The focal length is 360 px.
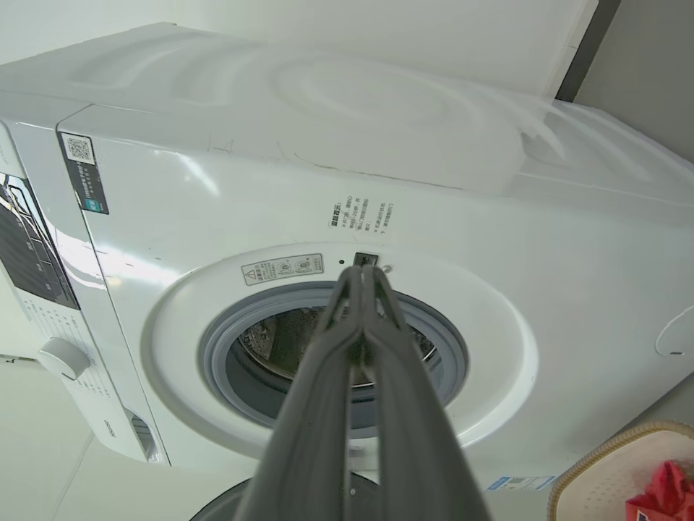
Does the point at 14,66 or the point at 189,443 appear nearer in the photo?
the point at 14,66

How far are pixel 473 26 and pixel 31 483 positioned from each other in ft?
5.61

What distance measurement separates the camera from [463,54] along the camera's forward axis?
29.31 inches

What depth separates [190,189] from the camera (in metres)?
0.28

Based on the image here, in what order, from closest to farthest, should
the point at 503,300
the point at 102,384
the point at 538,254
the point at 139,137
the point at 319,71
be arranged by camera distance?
the point at 139,137 → the point at 538,254 → the point at 503,300 → the point at 102,384 → the point at 319,71

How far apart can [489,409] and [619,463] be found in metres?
0.17

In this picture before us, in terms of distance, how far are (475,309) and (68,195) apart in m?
0.39

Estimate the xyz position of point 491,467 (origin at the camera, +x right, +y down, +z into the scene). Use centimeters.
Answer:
(25.4, 36.3, 61.3)

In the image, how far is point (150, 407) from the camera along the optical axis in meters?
0.51

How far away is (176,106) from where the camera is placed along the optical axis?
0.31 m

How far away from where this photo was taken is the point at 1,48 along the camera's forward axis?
2.323ft

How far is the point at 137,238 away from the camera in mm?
312

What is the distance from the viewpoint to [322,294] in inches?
14.67

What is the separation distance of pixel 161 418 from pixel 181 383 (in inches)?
3.37

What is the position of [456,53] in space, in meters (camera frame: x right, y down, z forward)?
(0.234, -0.442, 0.743)

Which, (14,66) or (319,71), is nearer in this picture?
(14,66)

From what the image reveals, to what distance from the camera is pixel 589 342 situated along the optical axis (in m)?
0.39

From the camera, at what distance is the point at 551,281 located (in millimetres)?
334

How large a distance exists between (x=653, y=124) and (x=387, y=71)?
470mm

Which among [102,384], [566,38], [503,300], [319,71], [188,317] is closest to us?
[503,300]

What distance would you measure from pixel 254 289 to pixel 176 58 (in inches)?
11.98

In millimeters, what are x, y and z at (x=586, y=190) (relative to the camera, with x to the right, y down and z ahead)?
(225, -66, 324)

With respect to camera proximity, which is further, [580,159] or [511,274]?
[580,159]
